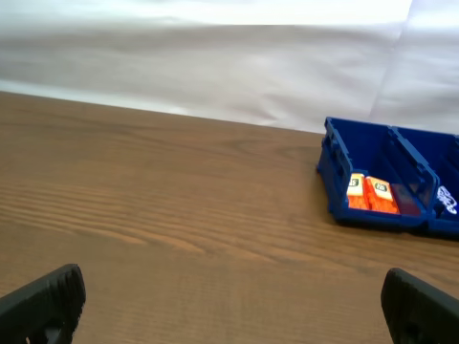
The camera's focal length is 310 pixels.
How far should you strafe to line up with the tray at column 386, row 219?
(1) 0.175 m left (2) 0.175 m right
(2)
How deep is the tray at column 386, row 219 relative to the fingertips, in the gripper's pointing direction?
(1) 2.110 m (2) 1.028 m (3) 0.244 m (4) 0.501 m
(3)
